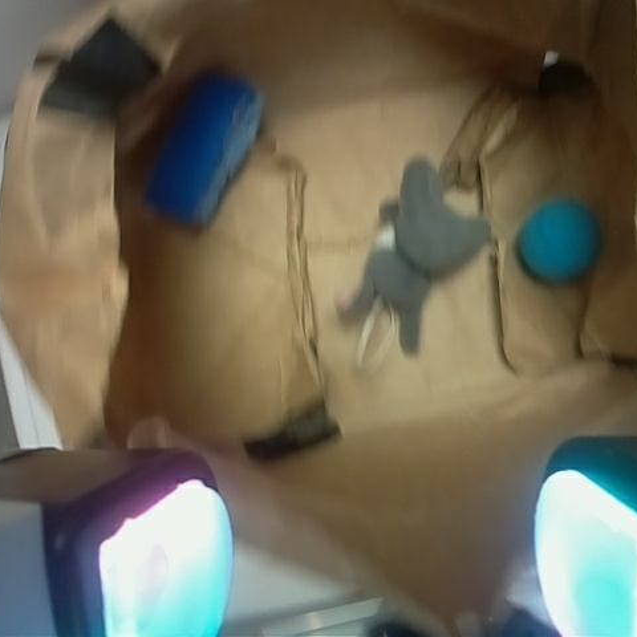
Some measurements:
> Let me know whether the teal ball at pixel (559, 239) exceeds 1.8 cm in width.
Yep
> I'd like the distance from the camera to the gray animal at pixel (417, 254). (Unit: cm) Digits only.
20.4
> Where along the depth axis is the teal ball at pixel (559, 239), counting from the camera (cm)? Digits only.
21.5
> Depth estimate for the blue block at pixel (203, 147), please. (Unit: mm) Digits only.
201
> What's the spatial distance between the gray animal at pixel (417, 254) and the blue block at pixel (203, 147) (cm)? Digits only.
11.1
